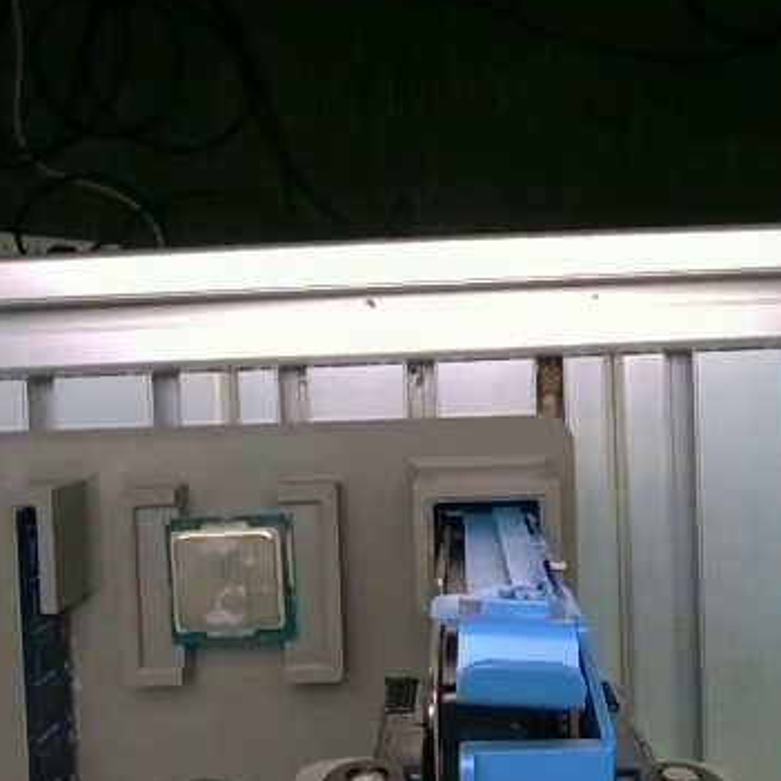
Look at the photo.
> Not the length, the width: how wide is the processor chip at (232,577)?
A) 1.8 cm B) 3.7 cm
B
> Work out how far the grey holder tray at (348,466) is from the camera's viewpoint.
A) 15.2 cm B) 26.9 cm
B
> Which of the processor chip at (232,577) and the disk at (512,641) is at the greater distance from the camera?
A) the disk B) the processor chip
B
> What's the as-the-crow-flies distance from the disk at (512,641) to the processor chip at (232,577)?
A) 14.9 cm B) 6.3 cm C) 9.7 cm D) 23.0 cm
A
